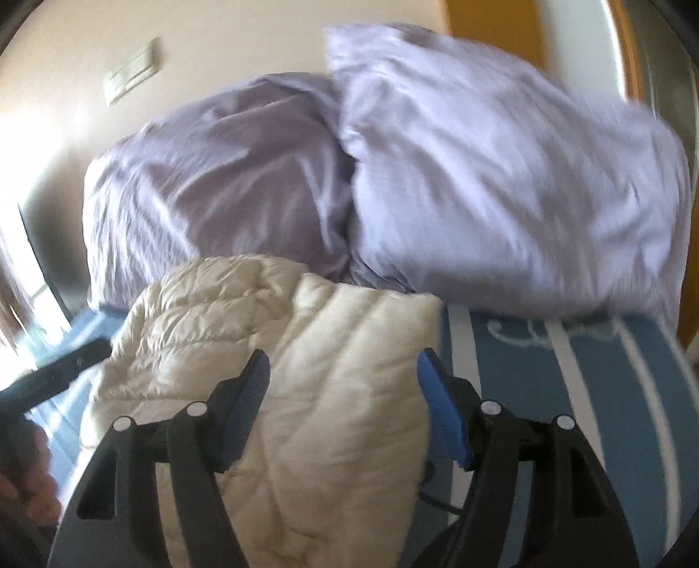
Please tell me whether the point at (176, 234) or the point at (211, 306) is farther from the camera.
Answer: The point at (176, 234) is farther.
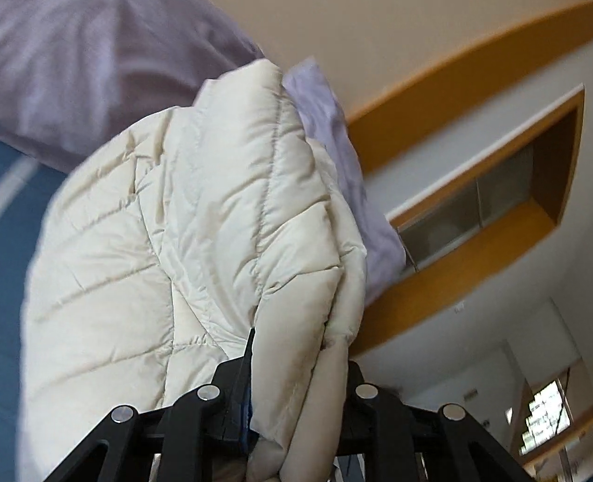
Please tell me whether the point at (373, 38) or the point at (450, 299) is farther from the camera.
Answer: The point at (450, 299) is farther.
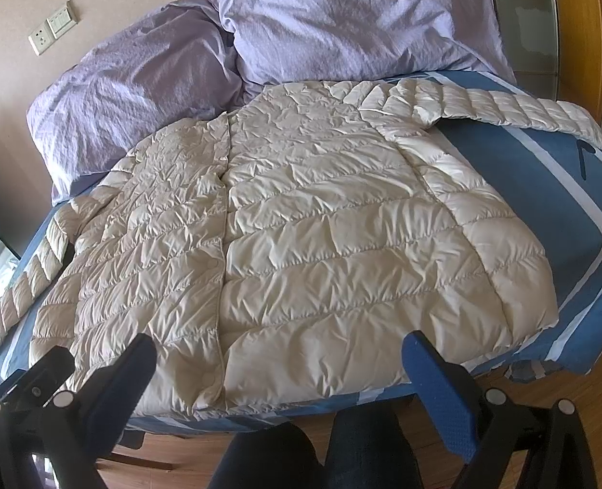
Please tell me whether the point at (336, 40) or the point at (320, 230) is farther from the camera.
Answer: The point at (336, 40) is farther.
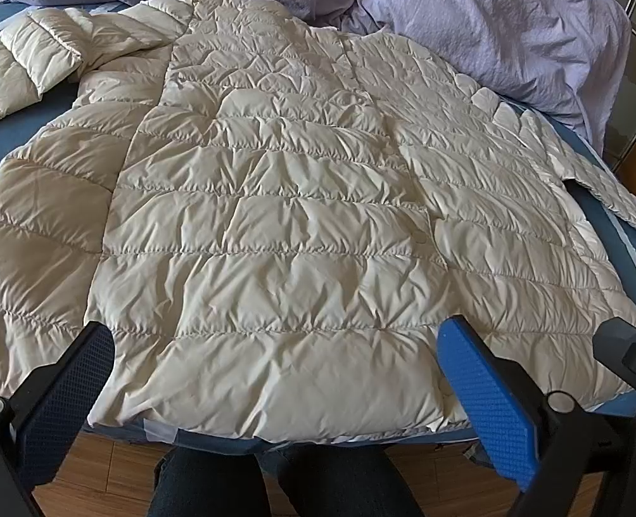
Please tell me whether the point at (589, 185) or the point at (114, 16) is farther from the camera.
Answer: The point at (589, 185) is farther.
